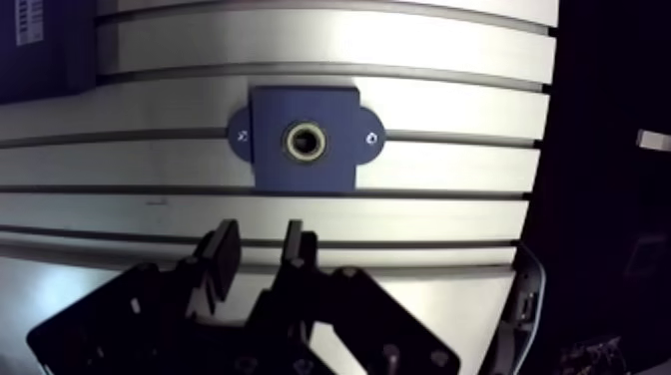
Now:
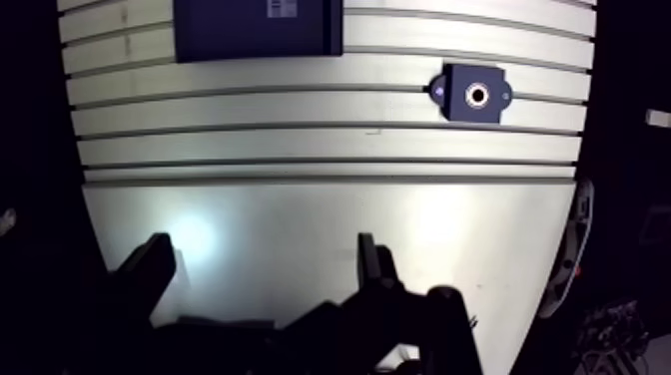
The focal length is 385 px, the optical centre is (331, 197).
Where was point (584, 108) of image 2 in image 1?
[536, 152]
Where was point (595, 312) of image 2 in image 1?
[573, 351]
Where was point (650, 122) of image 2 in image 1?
[643, 144]
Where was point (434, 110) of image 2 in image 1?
[244, 166]
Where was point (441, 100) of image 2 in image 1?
[247, 150]
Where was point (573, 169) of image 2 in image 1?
[513, 250]
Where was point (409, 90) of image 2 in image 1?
[200, 135]
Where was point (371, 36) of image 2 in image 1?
[135, 54]
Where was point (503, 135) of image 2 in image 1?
[374, 203]
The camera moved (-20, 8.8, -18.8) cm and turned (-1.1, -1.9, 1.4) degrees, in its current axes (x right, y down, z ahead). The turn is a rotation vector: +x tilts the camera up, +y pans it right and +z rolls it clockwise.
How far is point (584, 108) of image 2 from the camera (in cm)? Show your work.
Match in image 1: (536, 152)
Lens distortion: too large to triangulate
Estimated depth ≈ 48.1 cm
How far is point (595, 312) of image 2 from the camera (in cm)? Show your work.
Match in image 1: (573, 351)
Lens distortion: too large to triangulate
Estimated depth ≈ 186.2 cm
